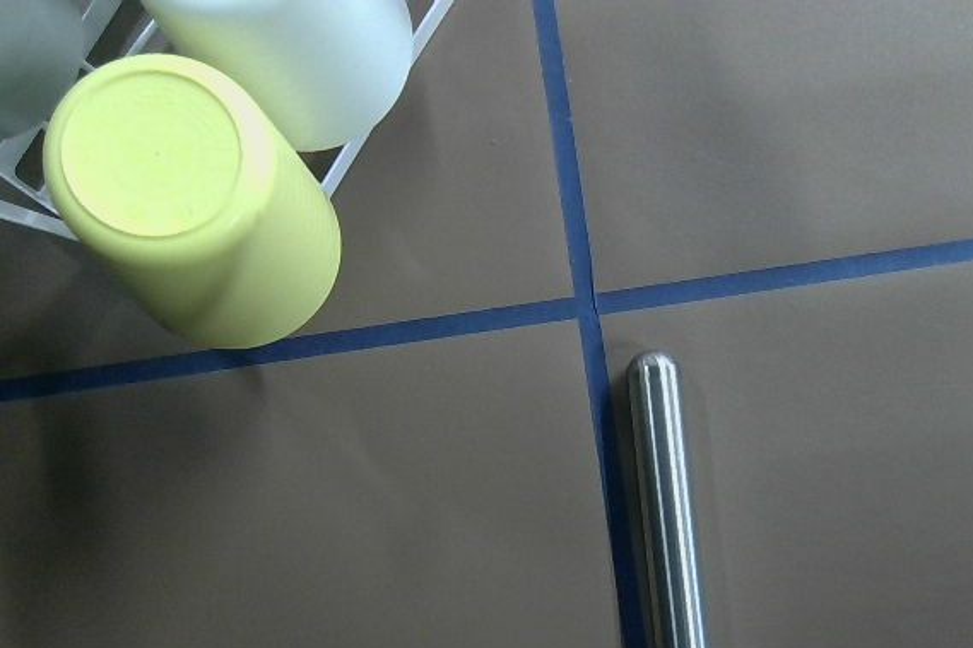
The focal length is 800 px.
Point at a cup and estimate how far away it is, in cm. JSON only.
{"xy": [173, 175], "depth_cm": 20.2}
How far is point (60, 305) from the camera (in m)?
0.357
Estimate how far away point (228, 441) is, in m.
0.358
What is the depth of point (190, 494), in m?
0.359
